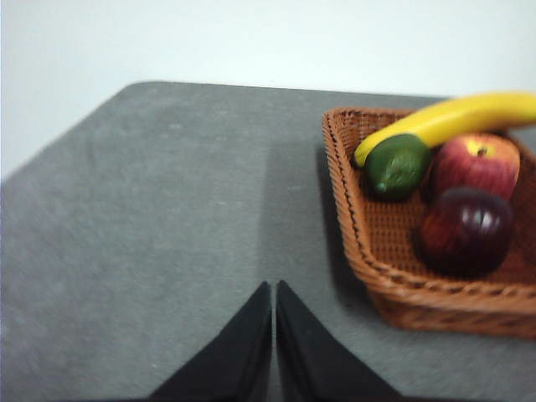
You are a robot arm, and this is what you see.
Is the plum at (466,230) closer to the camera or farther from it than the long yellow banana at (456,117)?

Closer.

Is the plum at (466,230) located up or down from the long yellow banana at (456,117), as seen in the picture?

Down.

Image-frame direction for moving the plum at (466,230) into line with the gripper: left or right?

Left.

